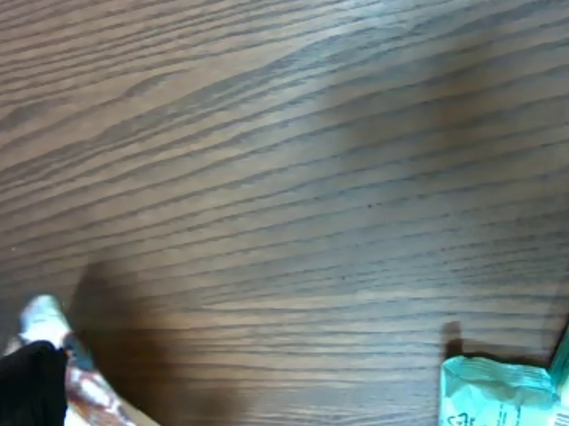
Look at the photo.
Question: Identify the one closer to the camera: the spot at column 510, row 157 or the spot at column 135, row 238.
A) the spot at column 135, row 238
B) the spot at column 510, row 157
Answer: B

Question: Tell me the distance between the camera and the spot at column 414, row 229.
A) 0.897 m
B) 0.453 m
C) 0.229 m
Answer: C

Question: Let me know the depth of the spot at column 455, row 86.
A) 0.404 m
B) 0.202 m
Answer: B

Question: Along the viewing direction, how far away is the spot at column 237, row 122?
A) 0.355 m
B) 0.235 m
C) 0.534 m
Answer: B

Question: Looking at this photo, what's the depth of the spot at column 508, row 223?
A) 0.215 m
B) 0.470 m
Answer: A

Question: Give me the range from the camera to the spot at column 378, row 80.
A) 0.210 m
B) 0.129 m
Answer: A

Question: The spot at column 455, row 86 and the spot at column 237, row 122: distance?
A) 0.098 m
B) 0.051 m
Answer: A

